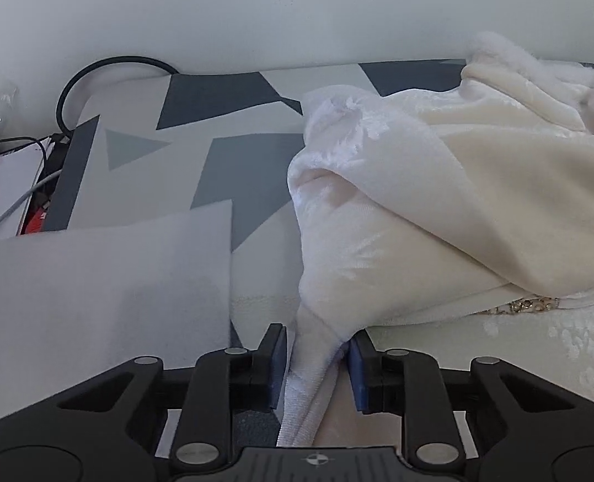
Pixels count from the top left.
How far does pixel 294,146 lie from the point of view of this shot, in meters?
It's 0.287 meters away.
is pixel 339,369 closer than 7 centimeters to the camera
No
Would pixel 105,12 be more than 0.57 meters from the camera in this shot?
No
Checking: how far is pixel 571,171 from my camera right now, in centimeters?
Somewhere near 16.5 centimeters.
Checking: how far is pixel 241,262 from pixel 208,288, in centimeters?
About 2.3 centimeters.
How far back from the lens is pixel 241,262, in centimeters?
Roughly 22.1 centimeters.
